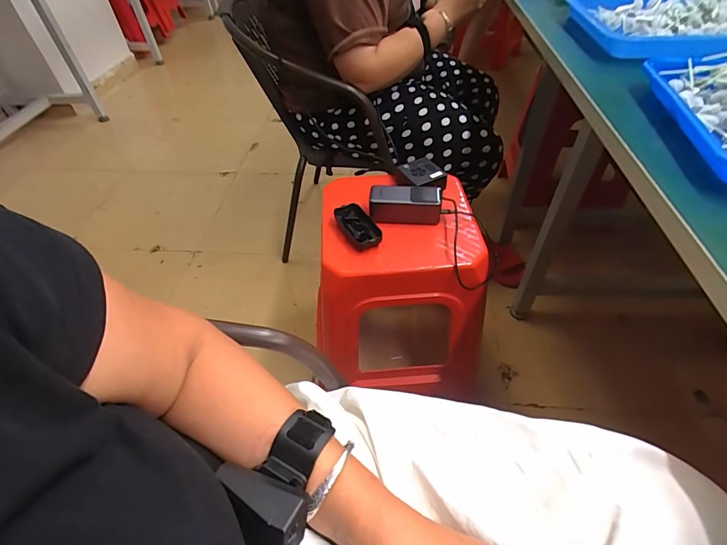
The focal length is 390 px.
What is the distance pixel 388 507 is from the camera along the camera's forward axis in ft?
0.870

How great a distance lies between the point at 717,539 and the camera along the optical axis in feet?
0.848

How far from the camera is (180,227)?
5.170 feet

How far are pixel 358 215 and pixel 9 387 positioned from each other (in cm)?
59.8

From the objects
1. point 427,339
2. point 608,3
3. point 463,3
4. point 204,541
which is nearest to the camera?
point 204,541

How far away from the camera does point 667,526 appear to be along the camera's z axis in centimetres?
25.6

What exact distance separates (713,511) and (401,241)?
20.67 inches

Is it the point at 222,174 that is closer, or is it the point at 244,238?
the point at 244,238

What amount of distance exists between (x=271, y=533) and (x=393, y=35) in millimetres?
931

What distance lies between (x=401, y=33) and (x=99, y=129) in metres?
2.139

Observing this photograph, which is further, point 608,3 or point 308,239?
point 308,239

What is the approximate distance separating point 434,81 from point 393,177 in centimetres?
51.2

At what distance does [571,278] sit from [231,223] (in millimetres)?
1255

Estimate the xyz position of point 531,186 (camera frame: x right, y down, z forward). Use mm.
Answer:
(546, -280, 1265)

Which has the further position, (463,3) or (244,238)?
(244,238)

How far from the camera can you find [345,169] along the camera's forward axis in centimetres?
111.0

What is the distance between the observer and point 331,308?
714 millimetres

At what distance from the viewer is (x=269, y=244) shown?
143.1 centimetres

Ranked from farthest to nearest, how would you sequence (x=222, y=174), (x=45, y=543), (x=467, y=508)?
(x=222, y=174)
(x=467, y=508)
(x=45, y=543)

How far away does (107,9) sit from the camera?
7.018ft

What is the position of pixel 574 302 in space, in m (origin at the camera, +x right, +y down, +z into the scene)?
(0.644, 0.093, 1.187)

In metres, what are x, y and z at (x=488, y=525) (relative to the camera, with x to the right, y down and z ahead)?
(0.091, 0.184, 0.283)

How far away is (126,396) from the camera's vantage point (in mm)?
253
